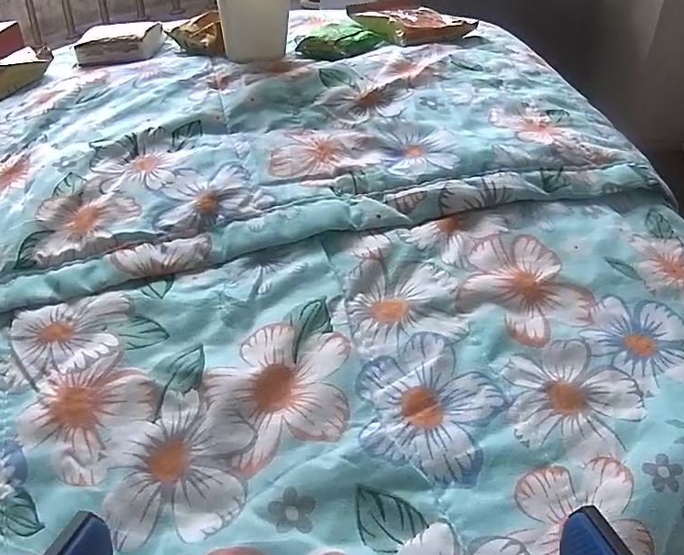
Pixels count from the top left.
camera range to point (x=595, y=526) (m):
0.095
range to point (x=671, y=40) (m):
1.145
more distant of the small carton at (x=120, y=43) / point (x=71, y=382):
small carton at (x=120, y=43)
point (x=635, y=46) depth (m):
1.192
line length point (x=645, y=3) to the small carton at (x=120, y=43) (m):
1.229
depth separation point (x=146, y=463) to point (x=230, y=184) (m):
0.113
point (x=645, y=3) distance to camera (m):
1.117
